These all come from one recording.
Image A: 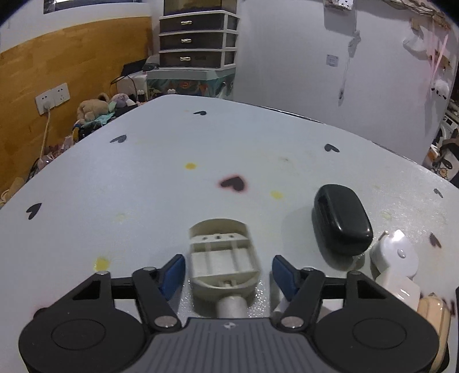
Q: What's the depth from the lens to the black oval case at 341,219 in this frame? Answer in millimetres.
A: 165
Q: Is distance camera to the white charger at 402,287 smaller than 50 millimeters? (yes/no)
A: no
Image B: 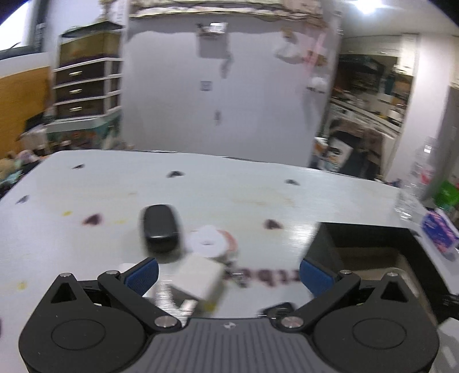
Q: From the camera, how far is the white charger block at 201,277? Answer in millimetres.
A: 210
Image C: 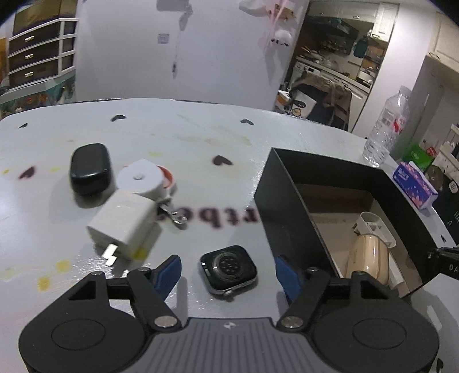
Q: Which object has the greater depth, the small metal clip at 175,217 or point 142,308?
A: small metal clip at 175,217
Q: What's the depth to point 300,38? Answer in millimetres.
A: 2301
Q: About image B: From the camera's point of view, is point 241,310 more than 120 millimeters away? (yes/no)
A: yes
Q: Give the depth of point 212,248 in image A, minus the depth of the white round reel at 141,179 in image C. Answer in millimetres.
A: -47
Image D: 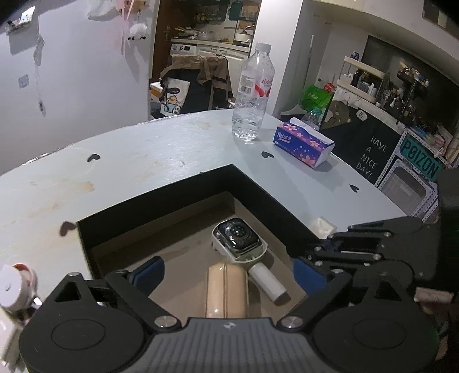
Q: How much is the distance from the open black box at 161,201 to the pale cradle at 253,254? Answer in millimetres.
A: 116
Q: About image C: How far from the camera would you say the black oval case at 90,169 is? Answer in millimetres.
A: 185
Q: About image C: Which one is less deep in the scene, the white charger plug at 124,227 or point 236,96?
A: white charger plug at 124,227
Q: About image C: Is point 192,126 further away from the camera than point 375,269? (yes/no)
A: yes
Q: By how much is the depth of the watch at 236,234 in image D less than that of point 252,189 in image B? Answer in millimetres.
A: 182
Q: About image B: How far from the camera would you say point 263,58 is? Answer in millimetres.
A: 876
